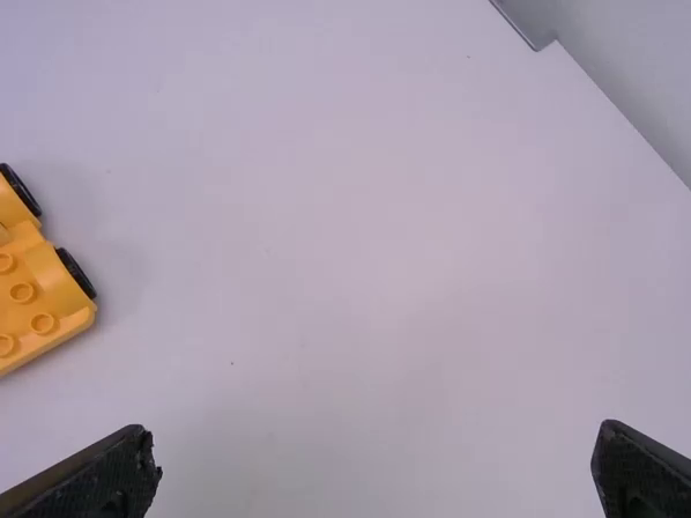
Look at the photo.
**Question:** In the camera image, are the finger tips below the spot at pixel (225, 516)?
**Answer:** No.

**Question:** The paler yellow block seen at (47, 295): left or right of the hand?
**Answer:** The paler yellow block seen at (47, 295)? left.

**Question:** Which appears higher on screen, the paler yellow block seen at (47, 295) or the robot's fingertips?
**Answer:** In the 2D image, the paler yellow block seen at (47, 295) appears higher than the robot's fingertips.

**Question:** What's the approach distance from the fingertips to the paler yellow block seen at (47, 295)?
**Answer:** Roughly 0.096 metres ahead of the tips.

